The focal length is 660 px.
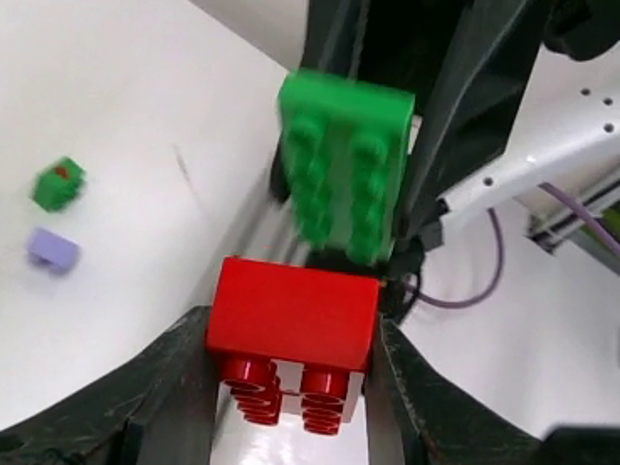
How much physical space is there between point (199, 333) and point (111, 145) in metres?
0.507

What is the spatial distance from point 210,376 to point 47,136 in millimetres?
503

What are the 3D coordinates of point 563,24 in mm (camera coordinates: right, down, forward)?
(121, -99, 314)

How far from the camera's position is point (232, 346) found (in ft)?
0.406

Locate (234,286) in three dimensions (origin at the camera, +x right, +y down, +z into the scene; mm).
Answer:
(-15, 11, 129)

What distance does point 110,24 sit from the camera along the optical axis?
0.682m

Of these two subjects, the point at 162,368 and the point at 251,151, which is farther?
the point at 251,151

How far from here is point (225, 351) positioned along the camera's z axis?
12.6 centimetres

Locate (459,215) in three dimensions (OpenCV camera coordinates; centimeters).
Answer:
(12.0, -1.3, 52.8)

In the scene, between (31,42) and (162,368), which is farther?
(31,42)

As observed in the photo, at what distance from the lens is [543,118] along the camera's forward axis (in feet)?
1.714

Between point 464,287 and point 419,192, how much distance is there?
571 millimetres

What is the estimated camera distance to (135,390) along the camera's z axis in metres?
0.091

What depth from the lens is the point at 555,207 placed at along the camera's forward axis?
2.815 ft

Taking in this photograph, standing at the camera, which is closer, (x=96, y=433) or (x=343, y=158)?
(x=96, y=433)

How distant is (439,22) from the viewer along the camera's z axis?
0.227m

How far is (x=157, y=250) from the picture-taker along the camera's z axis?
557 mm

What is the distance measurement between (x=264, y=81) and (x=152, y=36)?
133 millimetres

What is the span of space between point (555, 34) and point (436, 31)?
4.68 inches

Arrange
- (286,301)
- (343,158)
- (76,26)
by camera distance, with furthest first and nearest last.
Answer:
1. (76,26)
2. (343,158)
3. (286,301)

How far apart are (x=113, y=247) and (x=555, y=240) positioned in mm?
571

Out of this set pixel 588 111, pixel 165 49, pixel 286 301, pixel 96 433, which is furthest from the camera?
pixel 165 49

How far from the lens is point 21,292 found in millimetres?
476
